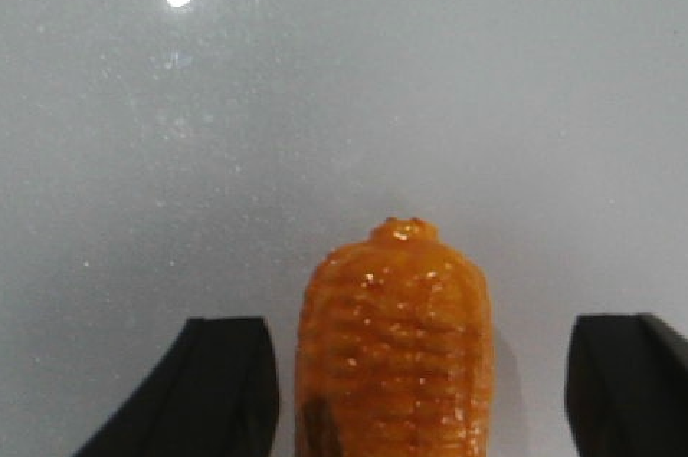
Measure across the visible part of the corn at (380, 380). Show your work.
True span ≈ 3.9 cm
Edge pixels: (295, 380), (491, 380)
Span in the image = 491 − 295 = 196 px
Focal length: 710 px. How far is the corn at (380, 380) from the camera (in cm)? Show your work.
Depth = focal length × true span / span in the image = 710 × 3.9 / 196 = 14.1 cm
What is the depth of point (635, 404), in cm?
9.2
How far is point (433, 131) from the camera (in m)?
0.200
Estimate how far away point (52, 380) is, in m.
0.180
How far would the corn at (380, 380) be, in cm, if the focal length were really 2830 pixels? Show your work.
Depth = focal length × true span / span in the image = 2830 × 3.9 / 196 = 56.3 cm
